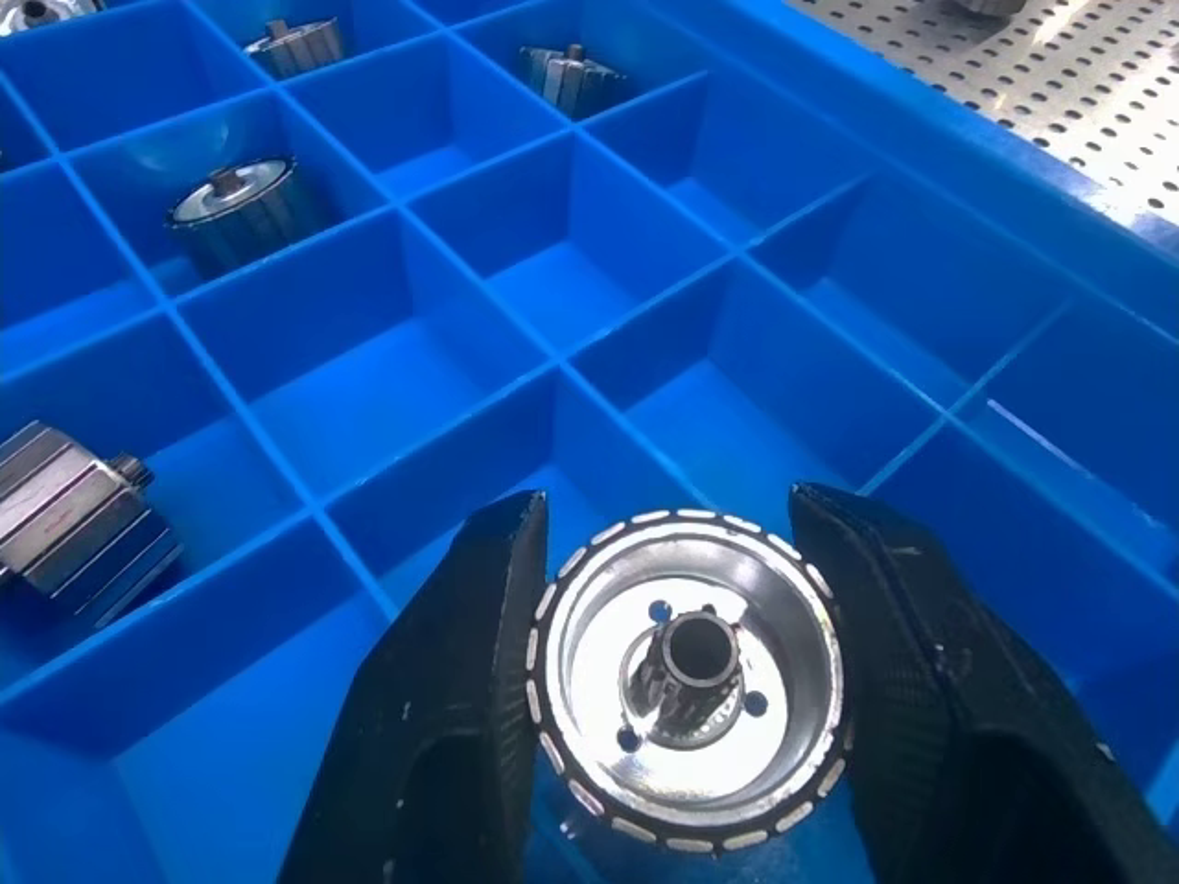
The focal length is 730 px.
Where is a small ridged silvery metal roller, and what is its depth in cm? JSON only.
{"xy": [251, 210], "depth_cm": 17.0}
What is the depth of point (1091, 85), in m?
0.316
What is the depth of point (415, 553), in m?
0.149
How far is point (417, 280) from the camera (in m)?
0.174
